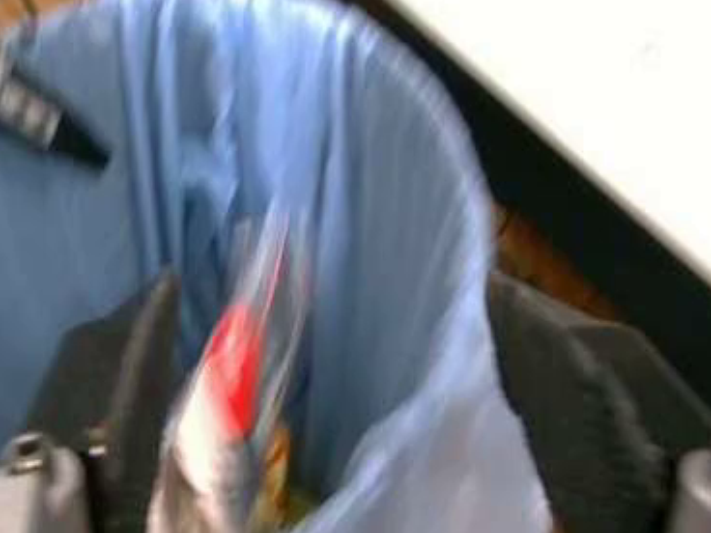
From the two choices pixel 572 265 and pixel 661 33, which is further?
pixel 661 33

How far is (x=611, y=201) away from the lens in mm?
240

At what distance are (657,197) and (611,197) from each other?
1.8 cm

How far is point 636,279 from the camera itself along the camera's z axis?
9.32 inches

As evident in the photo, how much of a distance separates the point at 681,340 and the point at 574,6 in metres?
0.157

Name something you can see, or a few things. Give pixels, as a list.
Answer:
- long black-white wrapper (217, 481)

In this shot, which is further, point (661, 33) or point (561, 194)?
point (661, 33)

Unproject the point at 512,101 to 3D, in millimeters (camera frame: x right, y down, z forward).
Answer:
(64, -51, 272)

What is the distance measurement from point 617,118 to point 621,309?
65 mm

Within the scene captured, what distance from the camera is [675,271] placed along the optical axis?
226 mm

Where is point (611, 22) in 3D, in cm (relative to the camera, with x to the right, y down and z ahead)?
(12.3, -9.0, 32.9)

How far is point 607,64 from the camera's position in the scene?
30.2 centimetres

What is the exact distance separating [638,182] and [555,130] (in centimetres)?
3.4

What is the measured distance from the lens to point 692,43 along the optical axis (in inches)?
12.83

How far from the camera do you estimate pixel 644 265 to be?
0.233 metres

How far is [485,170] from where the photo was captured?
0.916ft

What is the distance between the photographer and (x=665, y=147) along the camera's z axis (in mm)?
267
